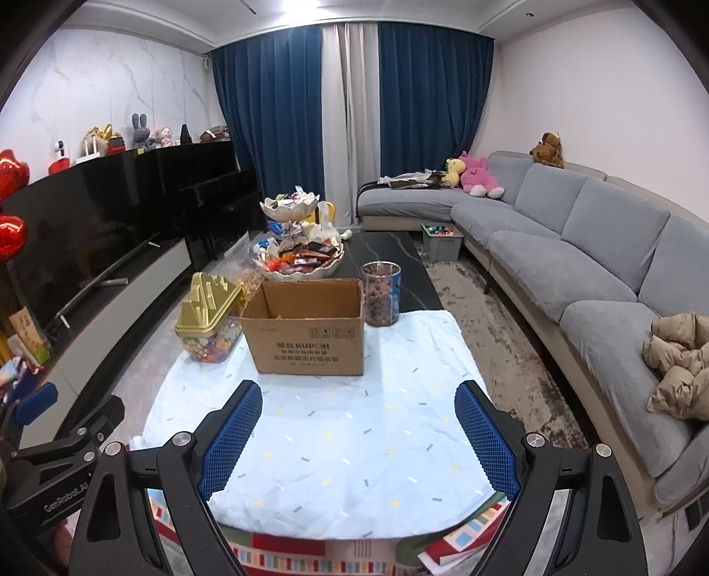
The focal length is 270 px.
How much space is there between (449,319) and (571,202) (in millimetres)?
1473

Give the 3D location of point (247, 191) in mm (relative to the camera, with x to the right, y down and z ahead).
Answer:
(-1105, -1133, 2402)

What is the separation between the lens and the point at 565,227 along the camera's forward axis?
1324 mm

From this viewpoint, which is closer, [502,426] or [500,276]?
[502,426]

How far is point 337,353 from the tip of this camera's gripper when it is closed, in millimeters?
396

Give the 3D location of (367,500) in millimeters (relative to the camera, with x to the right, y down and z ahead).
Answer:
(13, 291, 334)

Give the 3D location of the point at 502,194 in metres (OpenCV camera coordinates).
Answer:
(1.275, -0.984, 2.041)

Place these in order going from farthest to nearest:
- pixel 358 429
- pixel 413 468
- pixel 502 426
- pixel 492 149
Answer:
pixel 492 149, pixel 358 429, pixel 413 468, pixel 502 426

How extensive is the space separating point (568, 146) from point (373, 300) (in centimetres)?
211.1

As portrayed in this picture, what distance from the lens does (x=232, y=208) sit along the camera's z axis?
6.515 ft

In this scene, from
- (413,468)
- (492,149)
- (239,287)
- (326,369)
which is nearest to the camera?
(413,468)

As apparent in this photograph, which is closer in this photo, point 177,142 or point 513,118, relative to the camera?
point 177,142

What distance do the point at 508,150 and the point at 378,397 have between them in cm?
299.6

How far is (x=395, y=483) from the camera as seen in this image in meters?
0.354

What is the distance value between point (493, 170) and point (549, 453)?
9.395ft

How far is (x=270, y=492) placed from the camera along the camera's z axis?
0.340m

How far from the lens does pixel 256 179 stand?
8.440 ft

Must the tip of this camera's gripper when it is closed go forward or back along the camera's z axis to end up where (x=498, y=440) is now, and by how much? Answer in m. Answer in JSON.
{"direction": "back", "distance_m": 0.054}

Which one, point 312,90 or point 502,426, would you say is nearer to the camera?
point 502,426

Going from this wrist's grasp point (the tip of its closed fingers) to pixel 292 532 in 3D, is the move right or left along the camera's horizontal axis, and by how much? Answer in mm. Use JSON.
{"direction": "left", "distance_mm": 96}

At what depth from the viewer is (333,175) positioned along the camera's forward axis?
8.350 feet

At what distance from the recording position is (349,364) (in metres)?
0.535

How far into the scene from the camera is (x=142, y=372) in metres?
1.073

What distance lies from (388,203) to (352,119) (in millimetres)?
1134

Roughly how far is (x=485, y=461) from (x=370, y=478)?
355 millimetres

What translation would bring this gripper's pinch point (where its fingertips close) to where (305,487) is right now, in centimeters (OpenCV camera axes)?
(-8.4, 24.7, 22.2)

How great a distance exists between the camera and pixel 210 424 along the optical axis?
8.1 centimetres
